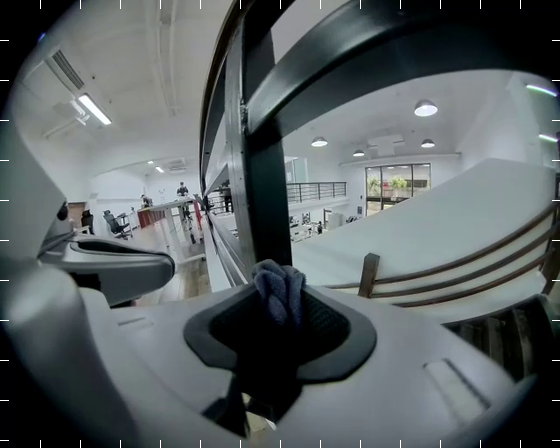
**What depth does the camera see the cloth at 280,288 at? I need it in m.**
About 0.1 meters.

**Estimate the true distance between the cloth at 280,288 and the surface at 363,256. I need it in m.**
About 1.7 meters.

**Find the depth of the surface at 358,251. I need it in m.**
About 1.5 meters.

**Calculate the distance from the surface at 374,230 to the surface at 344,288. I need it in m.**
About 1.0 meters.

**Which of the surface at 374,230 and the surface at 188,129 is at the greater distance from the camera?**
The surface at 188,129.

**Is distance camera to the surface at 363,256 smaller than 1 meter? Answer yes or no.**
No.

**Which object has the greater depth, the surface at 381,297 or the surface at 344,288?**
The surface at 344,288.

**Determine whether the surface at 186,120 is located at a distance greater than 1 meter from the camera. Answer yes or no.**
Yes.

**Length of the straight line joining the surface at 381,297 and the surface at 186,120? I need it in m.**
About 5.7 meters.

